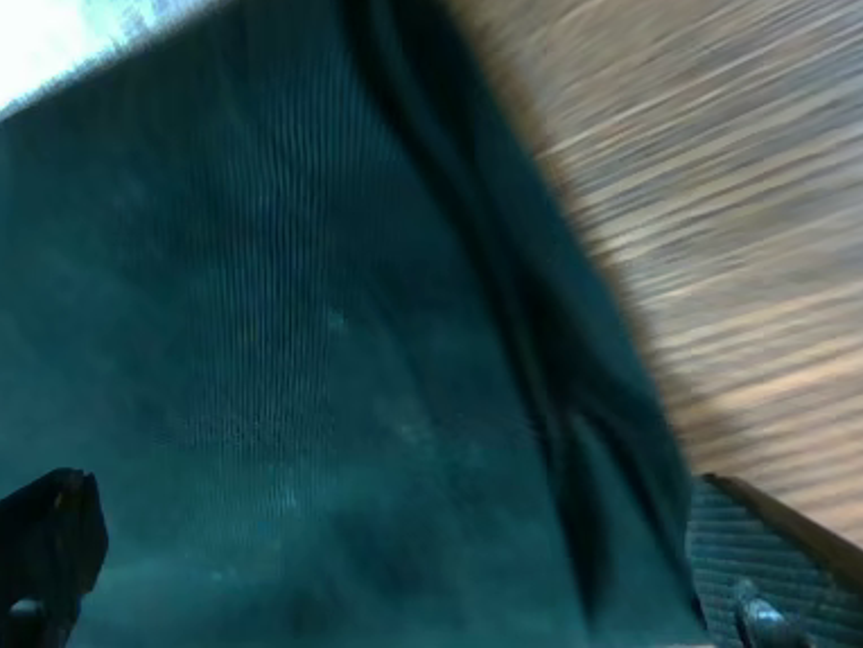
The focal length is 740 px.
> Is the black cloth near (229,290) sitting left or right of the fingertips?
left
